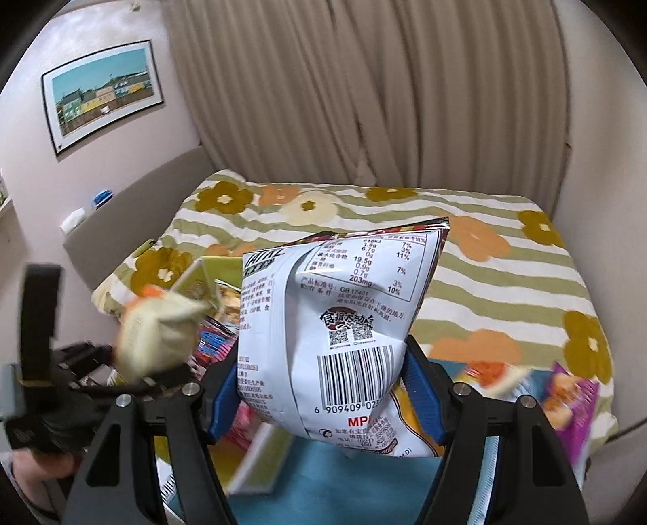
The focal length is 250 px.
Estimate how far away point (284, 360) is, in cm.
8.3
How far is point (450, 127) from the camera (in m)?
0.97
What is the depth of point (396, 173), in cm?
119.6
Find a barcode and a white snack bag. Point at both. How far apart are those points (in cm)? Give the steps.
Barcode: pixel (356, 376), depth ≈ 8.3 cm
White snack bag: pixel (328, 307), depth ≈ 9.1 cm
Difference in the image plane ≈ 2.6 cm
Depth difference = 9.1 − 8.3 = 0.8 cm
Distance = √(difference in the image plane² + depth difference²) = √(2.6² + 0.8²) = 2.7 cm
